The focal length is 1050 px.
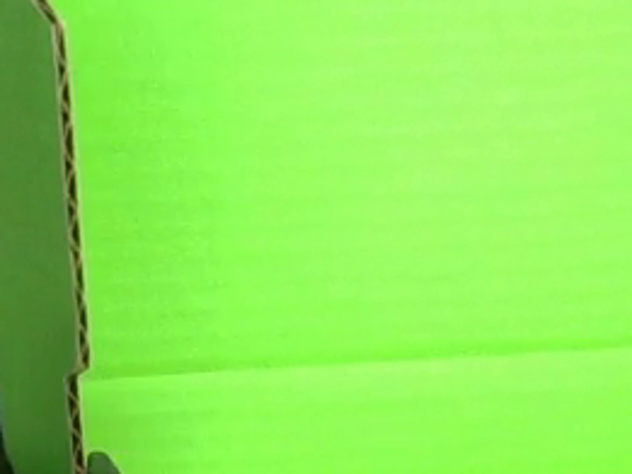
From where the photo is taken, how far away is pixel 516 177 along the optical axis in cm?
16.4

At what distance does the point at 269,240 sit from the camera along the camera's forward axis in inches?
6.05

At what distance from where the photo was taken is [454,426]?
6.74 inches

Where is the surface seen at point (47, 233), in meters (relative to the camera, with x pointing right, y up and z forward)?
(-0.034, 0.001, 0.131)

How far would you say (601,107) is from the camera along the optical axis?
0.17 meters

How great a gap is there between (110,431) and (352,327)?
0.129 feet

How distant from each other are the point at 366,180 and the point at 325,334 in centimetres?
2.3

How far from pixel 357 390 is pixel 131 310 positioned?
38mm

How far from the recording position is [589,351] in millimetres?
176

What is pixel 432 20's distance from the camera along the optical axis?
0.507 feet

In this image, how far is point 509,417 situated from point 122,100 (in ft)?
0.26

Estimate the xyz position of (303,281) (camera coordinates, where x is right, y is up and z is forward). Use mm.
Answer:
(-2, -7, 157)

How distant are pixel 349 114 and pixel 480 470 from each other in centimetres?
6.2

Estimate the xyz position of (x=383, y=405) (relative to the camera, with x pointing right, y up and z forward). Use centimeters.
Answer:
(1.0, -2.6, 16.6)

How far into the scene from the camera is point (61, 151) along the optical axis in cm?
12.5

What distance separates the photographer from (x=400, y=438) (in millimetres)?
169

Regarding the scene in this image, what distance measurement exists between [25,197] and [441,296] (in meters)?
0.07

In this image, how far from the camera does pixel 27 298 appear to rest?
136 mm
